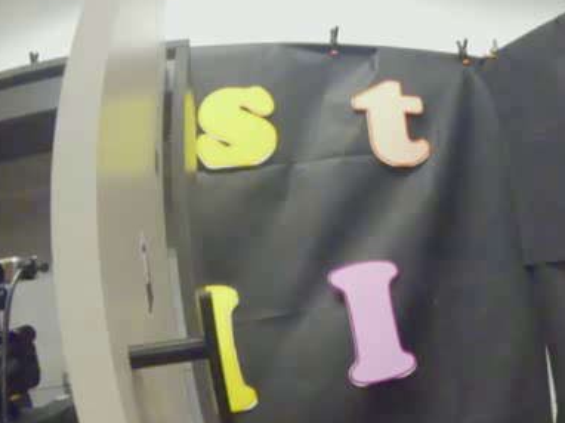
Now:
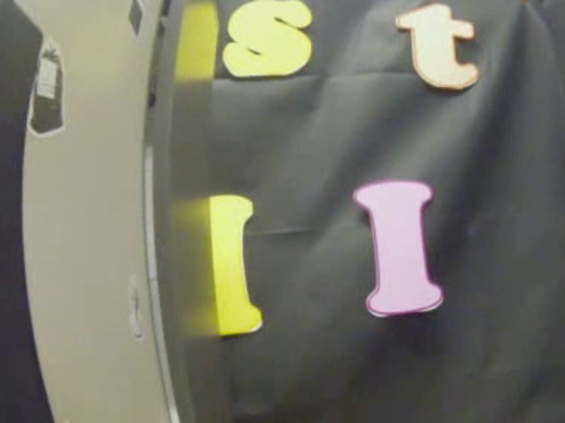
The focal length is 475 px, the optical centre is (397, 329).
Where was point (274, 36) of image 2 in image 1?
[241, 125]
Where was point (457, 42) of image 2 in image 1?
[408, 118]
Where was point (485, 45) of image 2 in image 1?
[434, 117]
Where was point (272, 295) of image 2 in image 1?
[264, 375]
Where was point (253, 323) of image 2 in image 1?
[250, 401]
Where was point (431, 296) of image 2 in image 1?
[405, 363]
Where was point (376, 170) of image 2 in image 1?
[346, 252]
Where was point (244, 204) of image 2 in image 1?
[231, 293]
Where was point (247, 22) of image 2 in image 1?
[215, 112]
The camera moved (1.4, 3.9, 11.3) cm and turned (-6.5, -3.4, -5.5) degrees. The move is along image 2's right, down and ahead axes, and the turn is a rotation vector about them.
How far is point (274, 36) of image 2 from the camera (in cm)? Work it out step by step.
Same point in image 1: (241, 125)
Lens distortion: too large to triangulate
Depth ≈ 82.5 cm
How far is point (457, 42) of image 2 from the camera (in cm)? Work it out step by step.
Same point in image 1: (408, 118)
Lens distortion: too large to triangulate
Depth ≈ 94.2 cm
